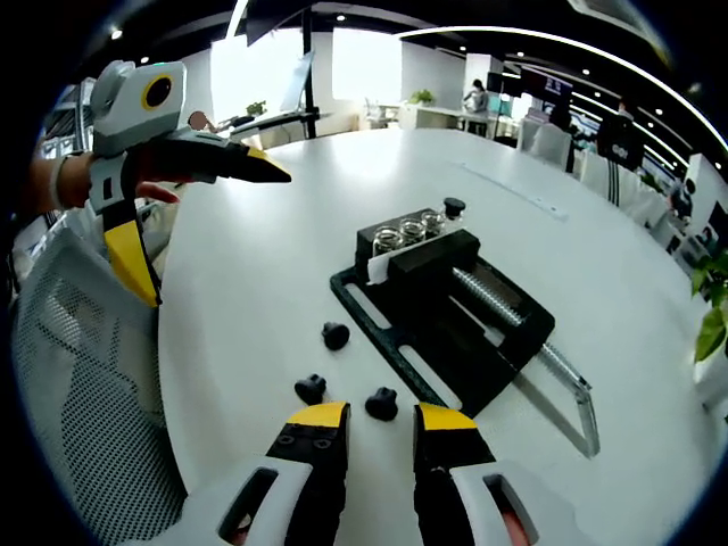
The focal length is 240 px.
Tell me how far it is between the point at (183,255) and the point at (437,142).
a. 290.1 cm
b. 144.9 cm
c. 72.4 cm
c
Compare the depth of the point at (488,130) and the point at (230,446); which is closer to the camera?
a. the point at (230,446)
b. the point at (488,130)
a
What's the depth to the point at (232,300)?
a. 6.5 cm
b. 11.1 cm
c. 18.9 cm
c
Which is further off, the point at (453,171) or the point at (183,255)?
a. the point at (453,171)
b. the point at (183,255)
a
